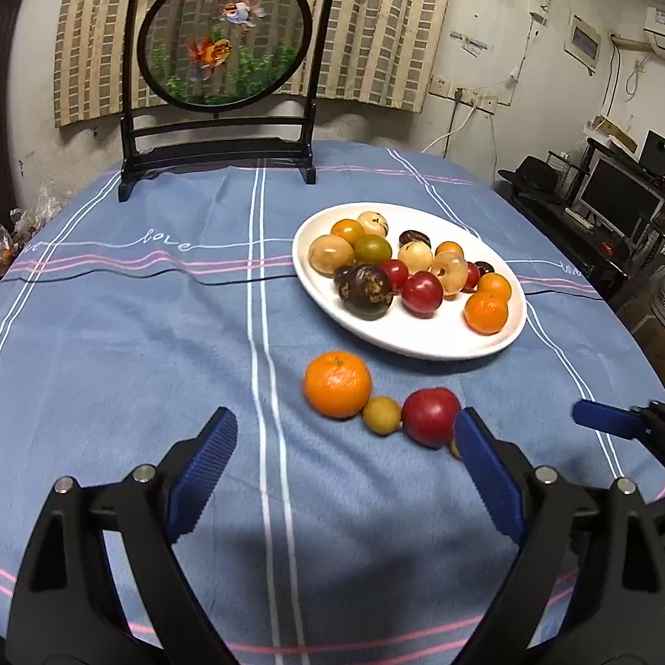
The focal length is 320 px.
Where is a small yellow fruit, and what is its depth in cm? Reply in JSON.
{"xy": [381, 416], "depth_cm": 19.7}
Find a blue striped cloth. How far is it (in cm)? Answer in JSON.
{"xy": [140, 333], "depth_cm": 22.8}
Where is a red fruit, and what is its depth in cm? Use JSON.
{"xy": [430, 417], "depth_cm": 19.1}
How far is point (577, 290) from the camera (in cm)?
38.9
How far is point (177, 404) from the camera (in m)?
0.197
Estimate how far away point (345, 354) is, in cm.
21.2
